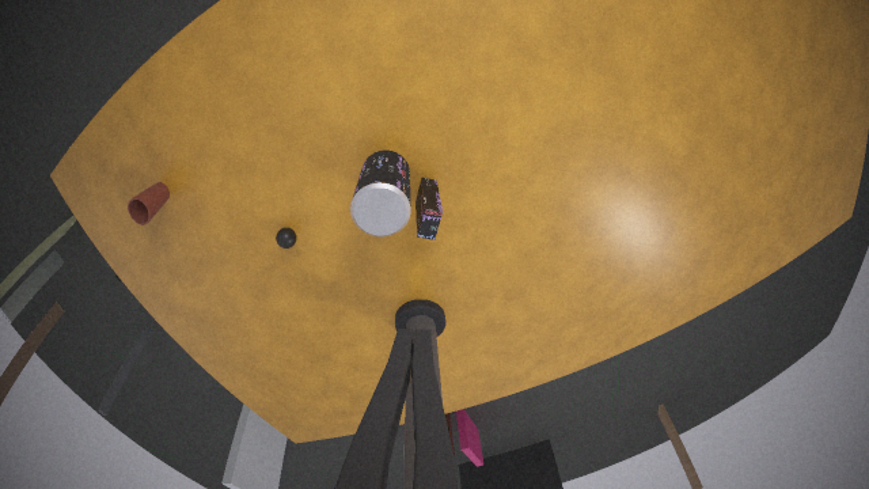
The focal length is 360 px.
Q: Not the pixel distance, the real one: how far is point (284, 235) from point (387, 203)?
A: 8.2 inches
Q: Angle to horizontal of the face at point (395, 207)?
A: 0°
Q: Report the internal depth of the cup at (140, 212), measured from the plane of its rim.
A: 2.6 inches
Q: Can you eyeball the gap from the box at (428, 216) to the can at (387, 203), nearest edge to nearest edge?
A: 0.6 inches
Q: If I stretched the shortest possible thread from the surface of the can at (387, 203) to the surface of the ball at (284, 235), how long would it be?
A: 5.2 inches
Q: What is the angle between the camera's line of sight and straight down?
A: 33°
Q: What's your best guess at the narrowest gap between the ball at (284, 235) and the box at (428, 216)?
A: 7.3 inches
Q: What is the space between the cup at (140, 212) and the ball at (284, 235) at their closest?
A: 7.9 inches
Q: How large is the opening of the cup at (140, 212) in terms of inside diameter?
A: 1.6 inches
